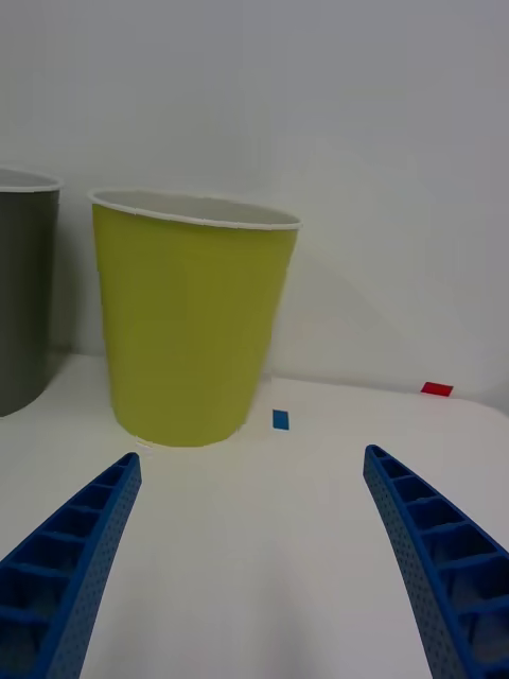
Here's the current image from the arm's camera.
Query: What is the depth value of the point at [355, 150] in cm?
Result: ~46.5 cm
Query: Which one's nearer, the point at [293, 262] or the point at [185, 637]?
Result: the point at [185, 637]
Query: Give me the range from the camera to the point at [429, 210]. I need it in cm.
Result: ~50.1 cm
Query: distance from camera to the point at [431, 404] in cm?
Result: ~59.5 cm
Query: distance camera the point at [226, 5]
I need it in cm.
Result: ~40.2 cm
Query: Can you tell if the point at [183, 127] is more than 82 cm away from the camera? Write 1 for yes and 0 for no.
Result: 0
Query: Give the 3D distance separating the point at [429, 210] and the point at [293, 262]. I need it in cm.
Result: ~17.6 cm
